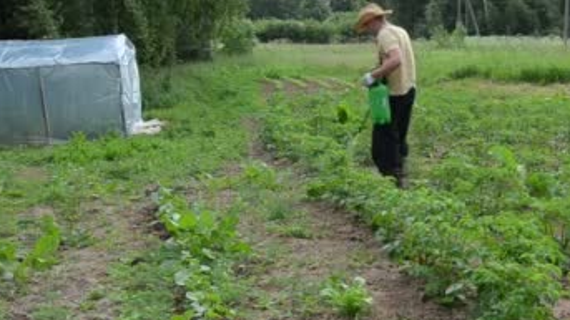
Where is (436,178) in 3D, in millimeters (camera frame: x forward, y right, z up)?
(8643, 1549, -187)

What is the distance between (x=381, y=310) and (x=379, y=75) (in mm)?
3597

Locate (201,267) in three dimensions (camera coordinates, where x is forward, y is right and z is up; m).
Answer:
(6.17, -0.59, -0.77)

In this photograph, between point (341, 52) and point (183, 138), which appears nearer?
point (183, 138)

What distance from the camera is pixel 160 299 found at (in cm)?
596

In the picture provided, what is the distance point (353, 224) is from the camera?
25.7 ft

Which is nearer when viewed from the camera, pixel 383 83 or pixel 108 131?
pixel 383 83

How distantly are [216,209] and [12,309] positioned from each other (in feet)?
9.72

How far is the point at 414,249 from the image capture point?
19.7ft

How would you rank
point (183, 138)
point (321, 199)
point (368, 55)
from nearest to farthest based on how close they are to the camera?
point (321, 199), point (183, 138), point (368, 55)

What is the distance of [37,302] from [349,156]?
471 centimetres

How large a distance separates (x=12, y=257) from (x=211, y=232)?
1530 millimetres

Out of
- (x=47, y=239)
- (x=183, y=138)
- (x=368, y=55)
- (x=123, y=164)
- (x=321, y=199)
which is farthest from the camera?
(x=368, y=55)

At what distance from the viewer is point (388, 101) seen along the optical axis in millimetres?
8677

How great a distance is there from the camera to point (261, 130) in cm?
1492

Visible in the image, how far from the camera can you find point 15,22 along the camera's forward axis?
23350 mm

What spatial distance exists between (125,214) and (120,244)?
1.29m

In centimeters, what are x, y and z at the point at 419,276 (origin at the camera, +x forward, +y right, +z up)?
(591, 94, -82)

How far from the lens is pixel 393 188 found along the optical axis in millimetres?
7276

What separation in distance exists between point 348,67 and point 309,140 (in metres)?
19.4

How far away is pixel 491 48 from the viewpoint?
29.6 meters

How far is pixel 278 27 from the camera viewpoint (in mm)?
60292
